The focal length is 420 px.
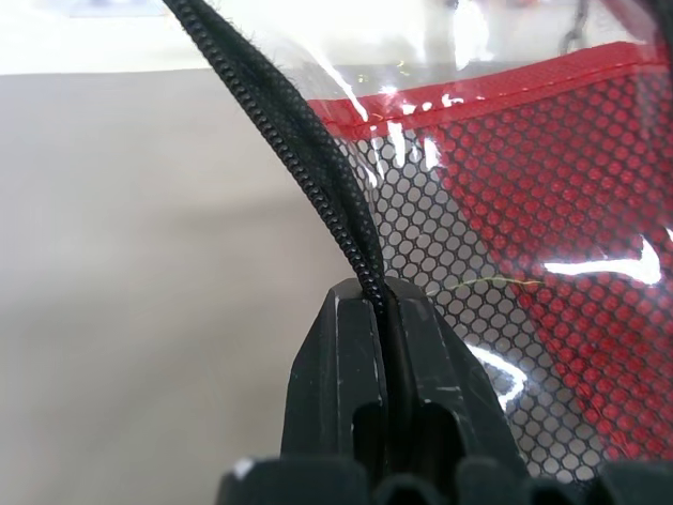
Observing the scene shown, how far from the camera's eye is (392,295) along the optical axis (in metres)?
0.08

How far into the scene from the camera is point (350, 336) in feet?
0.23

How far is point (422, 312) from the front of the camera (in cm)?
7.5

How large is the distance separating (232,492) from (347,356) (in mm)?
25

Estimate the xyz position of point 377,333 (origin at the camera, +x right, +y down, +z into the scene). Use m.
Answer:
(0.007, 0.014, 0.071)

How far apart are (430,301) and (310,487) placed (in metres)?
0.04

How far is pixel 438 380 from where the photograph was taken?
0.208 ft

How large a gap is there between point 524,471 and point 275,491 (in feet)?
0.12

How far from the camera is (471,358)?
0.224ft

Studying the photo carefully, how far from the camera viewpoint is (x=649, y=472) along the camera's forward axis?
0.05 m

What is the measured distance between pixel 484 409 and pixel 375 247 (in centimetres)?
3.5

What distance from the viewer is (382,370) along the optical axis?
2.57 inches

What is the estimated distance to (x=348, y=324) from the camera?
0.236 ft

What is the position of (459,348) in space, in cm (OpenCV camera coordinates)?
(2.0, 1.6, 7.0)
